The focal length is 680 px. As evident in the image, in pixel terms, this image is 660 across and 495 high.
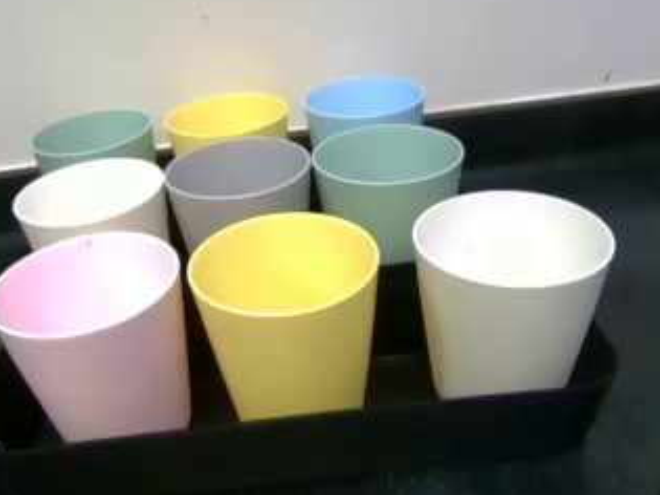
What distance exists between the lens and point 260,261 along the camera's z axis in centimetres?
29.0

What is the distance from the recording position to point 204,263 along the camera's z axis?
0.885ft

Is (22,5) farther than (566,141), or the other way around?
(566,141)

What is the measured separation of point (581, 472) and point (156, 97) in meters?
0.342

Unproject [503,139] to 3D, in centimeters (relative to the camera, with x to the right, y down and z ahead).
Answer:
(12.3, -7.6, 49.5)

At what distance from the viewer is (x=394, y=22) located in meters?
0.462

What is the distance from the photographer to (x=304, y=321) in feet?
0.775

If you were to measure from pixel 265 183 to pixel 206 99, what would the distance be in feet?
0.341

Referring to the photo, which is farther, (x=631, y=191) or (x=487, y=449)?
(x=631, y=191)

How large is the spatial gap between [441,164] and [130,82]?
220 millimetres

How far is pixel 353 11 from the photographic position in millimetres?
454

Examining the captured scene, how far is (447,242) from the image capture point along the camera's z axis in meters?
0.286

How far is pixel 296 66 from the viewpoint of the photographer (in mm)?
462

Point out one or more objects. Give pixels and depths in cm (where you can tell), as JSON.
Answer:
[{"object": "white cup", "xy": [516, 290], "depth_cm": 24.0}, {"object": "pink cup", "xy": [93, 334], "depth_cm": 23.1}, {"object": "yellow cup", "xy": [286, 311]}]

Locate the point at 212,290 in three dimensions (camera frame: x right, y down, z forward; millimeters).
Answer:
(-48, 17, 272)

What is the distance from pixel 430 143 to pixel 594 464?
175 millimetres

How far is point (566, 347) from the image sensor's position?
26.1 cm

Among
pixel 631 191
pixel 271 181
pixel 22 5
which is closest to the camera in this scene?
pixel 271 181
